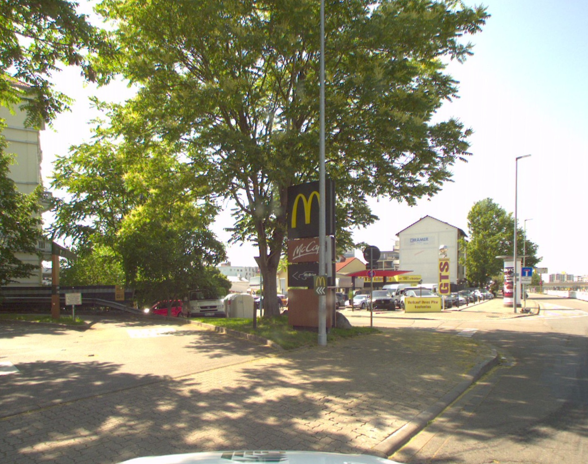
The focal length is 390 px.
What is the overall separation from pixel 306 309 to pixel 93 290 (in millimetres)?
15026

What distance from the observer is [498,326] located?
57.9ft

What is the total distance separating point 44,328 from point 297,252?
955 centimetres

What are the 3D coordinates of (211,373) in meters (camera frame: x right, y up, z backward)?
(-1.40, -2.33, -6.26)

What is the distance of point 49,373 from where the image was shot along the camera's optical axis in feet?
19.1

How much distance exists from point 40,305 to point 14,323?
6638mm

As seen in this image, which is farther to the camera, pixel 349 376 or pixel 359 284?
pixel 359 284

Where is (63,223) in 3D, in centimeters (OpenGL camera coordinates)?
(-1204, 52, -1967)

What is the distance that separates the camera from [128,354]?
797cm

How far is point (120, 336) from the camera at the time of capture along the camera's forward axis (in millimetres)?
10974

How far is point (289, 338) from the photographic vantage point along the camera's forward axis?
9.64m

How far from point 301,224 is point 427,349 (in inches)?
192

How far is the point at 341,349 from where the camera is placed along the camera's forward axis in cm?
912

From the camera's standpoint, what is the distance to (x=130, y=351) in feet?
27.3

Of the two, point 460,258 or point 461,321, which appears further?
point 460,258

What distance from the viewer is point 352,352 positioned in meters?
8.65

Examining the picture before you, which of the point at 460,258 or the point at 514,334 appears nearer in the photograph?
the point at 514,334

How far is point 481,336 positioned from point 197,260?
13991mm

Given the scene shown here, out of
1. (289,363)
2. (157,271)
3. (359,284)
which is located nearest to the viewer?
(289,363)

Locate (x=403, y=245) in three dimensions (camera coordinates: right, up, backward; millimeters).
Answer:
(20380, -2786, -79073)

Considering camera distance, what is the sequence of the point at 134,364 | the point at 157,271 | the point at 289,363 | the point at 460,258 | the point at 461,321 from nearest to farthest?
the point at 134,364 → the point at 289,363 → the point at 157,271 → the point at 461,321 → the point at 460,258

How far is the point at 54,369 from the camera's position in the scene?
20.3 feet

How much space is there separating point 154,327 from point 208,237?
28.1ft
